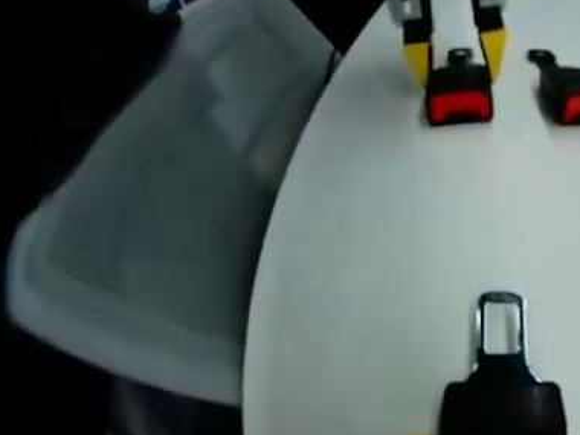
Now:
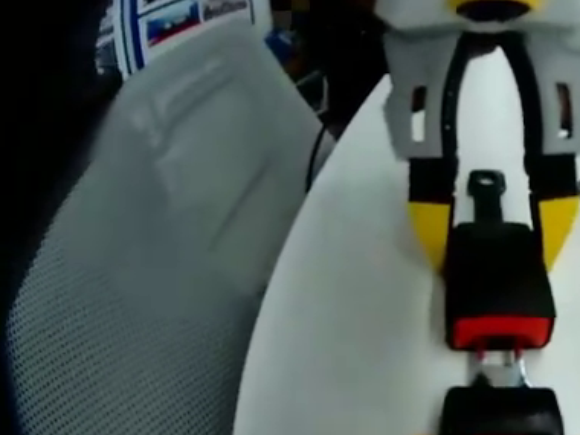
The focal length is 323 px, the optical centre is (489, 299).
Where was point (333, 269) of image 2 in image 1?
[353, 110]
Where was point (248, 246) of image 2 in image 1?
[286, 117]
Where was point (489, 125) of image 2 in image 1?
[462, 31]
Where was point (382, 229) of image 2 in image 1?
[386, 88]
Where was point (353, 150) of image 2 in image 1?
[359, 57]
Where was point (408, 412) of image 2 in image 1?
[403, 158]
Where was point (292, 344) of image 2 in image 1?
[325, 147]
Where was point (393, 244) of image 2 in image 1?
[393, 93]
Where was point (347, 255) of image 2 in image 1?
[362, 103]
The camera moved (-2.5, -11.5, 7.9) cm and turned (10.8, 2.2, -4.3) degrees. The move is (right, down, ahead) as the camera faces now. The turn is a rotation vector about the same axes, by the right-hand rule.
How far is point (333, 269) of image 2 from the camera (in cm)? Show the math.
Match in image 1: (353, 110)
Lens distortion: too large to triangulate
Estimated depth ≈ 18.4 cm
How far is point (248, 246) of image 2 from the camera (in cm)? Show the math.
Match in image 1: (286, 117)
Lens distortion: too large to triangulate
Estimated depth ≈ 18.9 cm
